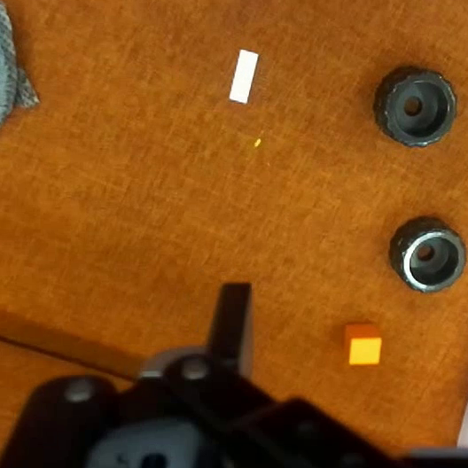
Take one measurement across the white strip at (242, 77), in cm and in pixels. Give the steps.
True size ≈ 3.8 cm
Edge pixels: (237, 101), (249, 51)
Apparent size = √((249 - 237)² + (101 - 51)²) = 51 px
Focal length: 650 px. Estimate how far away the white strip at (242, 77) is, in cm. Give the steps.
Distance = focal length × true size / apparent size = 650 × 3.8 / 51 = 48.4 cm
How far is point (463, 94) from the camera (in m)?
0.525
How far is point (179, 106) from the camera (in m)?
0.492
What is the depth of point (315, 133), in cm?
51.5
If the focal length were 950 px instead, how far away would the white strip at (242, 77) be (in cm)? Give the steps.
Distance = focal length × true size / apparent size = 950 × 3.8 / 51 = 70.8 cm
